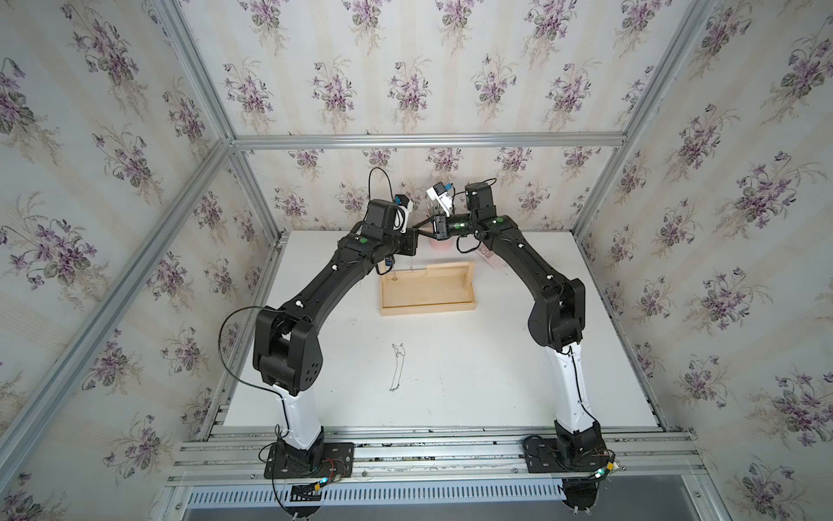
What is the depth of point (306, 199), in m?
1.148
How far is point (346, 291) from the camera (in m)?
0.578
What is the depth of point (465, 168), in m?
1.079
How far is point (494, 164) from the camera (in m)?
1.067
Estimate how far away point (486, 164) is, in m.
1.068
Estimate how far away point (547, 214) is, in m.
1.229
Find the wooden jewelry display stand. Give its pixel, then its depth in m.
(449, 288), 1.063 m
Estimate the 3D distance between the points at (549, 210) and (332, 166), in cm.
81.0
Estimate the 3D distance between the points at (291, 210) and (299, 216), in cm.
3.5
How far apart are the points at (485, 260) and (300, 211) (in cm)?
70.7
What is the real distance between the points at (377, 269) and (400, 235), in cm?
10.1
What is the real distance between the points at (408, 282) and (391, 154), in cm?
42.3
